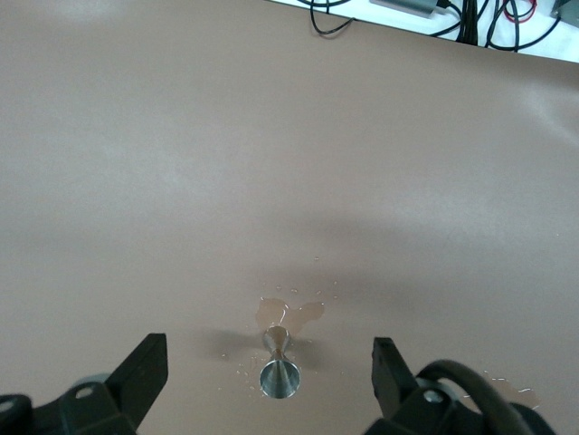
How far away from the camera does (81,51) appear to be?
18.48 inches

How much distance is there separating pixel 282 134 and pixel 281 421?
16.87 inches

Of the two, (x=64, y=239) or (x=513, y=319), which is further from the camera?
(x=513, y=319)

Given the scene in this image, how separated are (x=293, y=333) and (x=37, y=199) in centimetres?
40.6

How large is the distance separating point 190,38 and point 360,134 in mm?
271

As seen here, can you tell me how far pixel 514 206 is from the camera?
53.2 centimetres

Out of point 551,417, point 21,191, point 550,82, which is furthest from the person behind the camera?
point 551,417

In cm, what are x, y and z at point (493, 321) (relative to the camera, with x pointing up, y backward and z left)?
(-15.6, -54.3, -31.4)

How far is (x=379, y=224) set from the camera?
1.698 feet

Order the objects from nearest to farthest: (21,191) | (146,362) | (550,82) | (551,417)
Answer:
1. (146,362)
2. (21,191)
3. (550,82)
4. (551,417)

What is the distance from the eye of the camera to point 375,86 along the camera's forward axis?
0.502 m

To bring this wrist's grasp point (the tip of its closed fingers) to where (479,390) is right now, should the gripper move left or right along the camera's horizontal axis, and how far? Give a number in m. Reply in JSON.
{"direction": "right", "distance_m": 0.069}

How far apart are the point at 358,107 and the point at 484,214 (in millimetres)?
250

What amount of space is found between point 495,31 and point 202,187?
483 millimetres

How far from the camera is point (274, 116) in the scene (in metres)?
0.494

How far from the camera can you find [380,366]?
5.41 inches

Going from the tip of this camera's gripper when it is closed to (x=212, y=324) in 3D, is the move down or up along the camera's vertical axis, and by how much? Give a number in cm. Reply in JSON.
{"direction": "down", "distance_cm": 8.9}

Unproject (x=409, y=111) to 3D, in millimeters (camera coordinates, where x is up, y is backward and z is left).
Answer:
(159, -508, -170)

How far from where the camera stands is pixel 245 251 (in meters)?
0.506

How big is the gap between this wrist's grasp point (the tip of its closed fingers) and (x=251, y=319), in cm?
36.4

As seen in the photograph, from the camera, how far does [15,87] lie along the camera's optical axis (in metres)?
0.467

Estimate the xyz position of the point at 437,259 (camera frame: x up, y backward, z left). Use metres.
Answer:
(-0.058, -0.529, -0.219)

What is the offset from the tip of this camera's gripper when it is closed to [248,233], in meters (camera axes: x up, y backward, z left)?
(0.045, -0.340, 0.053)

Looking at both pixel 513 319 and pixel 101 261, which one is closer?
pixel 101 261

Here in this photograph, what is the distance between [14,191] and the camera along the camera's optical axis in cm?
47.7

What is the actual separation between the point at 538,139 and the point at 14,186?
2.489 feet

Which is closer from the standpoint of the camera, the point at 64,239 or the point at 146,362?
the point at 146,362
